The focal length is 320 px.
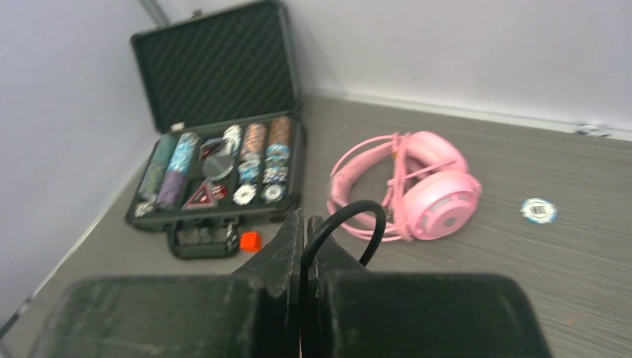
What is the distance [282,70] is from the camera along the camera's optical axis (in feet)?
2.011

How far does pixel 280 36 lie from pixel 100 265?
0.556 meters

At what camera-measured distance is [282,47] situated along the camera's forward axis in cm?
59.6

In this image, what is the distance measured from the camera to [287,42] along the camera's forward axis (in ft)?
1.917

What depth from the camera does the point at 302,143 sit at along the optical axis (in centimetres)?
62.4

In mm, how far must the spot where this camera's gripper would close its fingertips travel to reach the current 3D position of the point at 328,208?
371

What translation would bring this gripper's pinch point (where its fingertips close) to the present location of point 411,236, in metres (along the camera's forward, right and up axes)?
(0.293, 0.140, -0.055)

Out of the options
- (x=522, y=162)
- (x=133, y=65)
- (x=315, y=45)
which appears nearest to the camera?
(x=522, y=162)

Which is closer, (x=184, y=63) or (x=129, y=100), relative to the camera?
(x=184, y=63)

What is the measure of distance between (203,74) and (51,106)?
0.303 m

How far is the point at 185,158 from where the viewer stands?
0.630m

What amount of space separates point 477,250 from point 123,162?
0.789m

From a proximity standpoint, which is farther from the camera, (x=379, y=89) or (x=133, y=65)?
(x=133, y=65)

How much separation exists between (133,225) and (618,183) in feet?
2.552

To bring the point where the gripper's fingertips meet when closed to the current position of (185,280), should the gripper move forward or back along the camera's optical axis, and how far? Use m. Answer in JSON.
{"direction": "back", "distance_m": 0.115}

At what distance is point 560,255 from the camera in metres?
0.415

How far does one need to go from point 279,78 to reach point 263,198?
0.240m

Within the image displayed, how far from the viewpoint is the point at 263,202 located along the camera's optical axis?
53.6 cm

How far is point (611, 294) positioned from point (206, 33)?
73.9cm

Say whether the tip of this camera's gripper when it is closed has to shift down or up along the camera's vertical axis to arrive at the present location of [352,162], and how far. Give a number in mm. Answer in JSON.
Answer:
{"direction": "up", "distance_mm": 52}

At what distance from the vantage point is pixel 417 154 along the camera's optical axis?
0.449 m

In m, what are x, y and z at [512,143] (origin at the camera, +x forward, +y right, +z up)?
(0.524, 0.328, 0.064)

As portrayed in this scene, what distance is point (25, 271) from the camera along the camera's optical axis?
2.198 ft

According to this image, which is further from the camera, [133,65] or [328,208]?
[133,65]

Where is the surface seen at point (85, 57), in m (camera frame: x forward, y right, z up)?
(0.659, -0.469, 0.259)

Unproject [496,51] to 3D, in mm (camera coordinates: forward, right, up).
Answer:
(489, 283, 201)

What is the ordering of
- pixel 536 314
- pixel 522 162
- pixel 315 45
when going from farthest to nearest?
pixel 315 45 > pixel 522 162 > pixel 536 314
